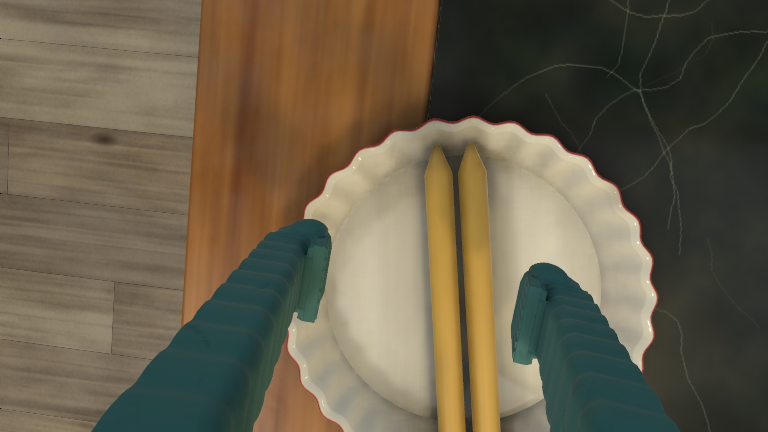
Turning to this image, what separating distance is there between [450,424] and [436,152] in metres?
0.193

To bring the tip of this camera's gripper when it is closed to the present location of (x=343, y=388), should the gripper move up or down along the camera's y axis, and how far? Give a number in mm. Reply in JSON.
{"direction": "down", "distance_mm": 92}

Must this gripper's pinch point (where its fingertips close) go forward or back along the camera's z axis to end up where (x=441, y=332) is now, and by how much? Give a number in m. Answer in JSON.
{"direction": "forward", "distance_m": 0.103}

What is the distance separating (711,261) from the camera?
16.57 inches

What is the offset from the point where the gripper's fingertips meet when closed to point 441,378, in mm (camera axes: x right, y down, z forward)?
(22, 78, 107)

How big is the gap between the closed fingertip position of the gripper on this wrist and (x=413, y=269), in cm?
13.4

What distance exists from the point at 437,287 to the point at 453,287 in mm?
11

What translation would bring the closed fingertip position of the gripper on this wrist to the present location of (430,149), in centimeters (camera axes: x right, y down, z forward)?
(1.4, -8.5, 10.9)

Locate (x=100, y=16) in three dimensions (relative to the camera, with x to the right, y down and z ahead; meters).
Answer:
(-0.650, -0.457, 1.312)

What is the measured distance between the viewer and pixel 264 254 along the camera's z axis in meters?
0.238

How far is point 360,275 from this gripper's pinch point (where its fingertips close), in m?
0.143

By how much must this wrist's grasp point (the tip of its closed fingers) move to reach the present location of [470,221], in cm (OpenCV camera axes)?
(4.0, -3.4, 9.4)

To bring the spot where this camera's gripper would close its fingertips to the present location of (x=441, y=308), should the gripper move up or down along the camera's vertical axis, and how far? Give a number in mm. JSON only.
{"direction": "down", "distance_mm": 27}

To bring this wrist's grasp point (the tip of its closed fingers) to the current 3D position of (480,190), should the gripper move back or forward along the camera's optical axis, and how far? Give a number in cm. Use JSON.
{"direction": "forward", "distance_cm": 9.2}

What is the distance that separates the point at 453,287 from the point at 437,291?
0.038ft

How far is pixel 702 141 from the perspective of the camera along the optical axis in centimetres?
41.2

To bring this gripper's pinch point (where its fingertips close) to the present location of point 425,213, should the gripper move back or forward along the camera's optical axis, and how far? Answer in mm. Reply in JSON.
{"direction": "forward", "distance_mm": 128}

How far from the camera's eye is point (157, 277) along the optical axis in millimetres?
1370

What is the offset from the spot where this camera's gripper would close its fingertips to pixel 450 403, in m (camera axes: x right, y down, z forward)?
(0.028, 0.096, 0.106)

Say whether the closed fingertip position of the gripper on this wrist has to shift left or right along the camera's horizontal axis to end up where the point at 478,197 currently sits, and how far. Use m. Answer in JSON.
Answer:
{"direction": "right", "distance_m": 0.045}
